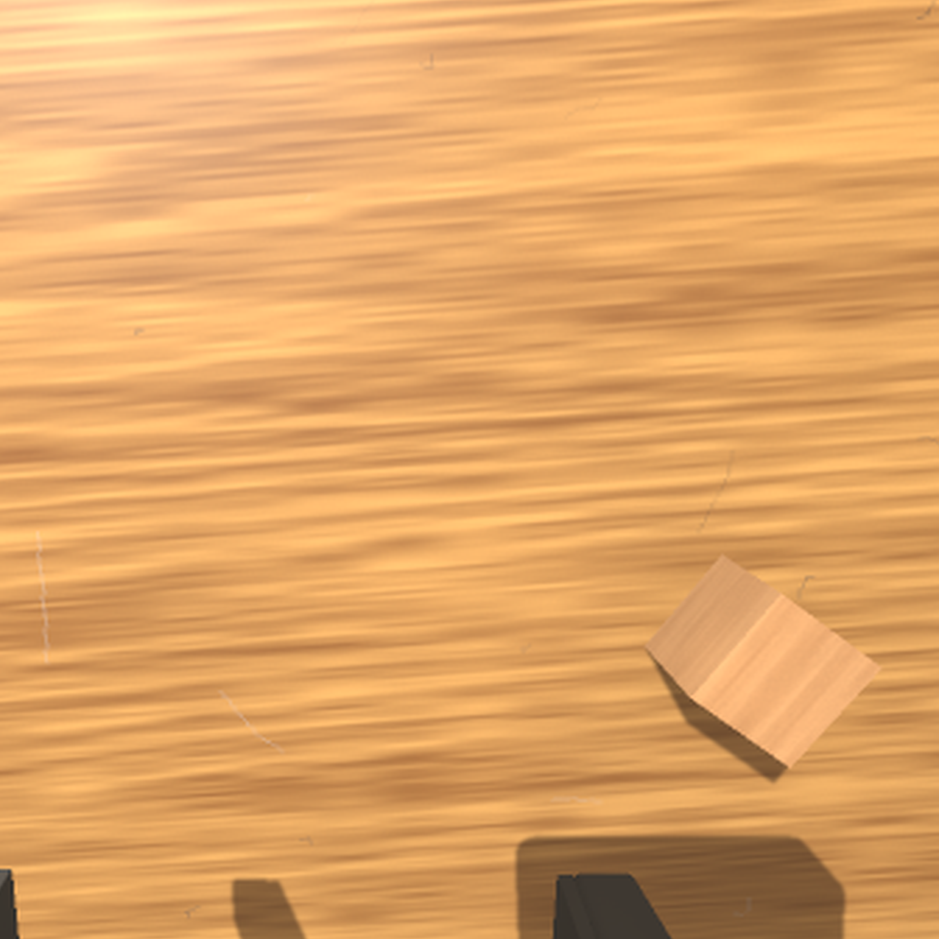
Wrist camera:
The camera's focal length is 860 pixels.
* **depth to the block (mm):** 190
* **the block left/right of gripper:** right
* **tool-frame up/down offset to the block (mm; count down as positive):** -10
